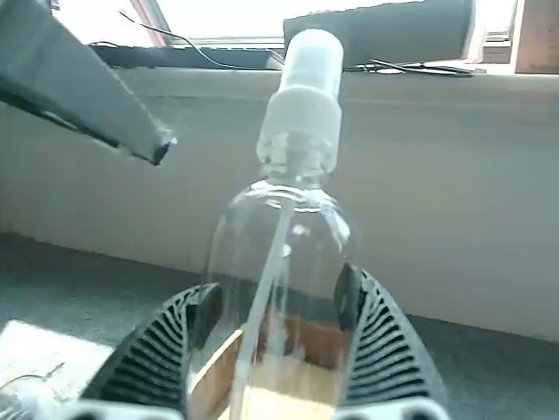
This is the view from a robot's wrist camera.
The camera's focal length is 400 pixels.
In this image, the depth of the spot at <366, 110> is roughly 43.3 centimeters.
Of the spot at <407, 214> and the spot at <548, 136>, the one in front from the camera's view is the spot at <548, 136>.
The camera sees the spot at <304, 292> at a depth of 12.2 centimeters.
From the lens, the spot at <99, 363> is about 37.3 centimeters away.
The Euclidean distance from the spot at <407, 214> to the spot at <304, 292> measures 35.4 centimeters.
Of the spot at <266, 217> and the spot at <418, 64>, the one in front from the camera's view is the spot at <266, 217>.
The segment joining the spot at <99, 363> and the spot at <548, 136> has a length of 47.3 centimeters.
